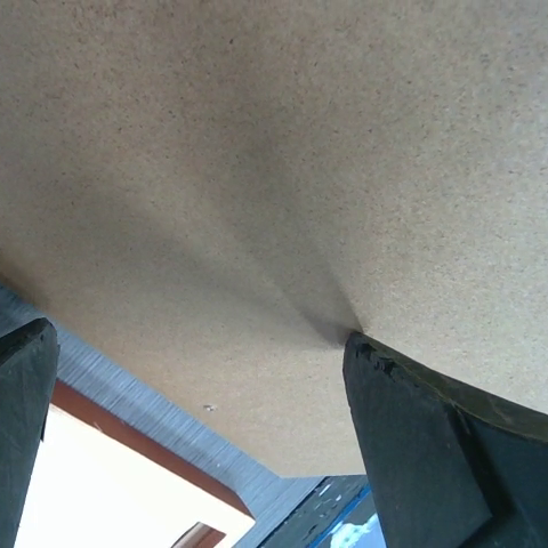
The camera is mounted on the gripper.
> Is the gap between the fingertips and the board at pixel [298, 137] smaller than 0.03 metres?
No
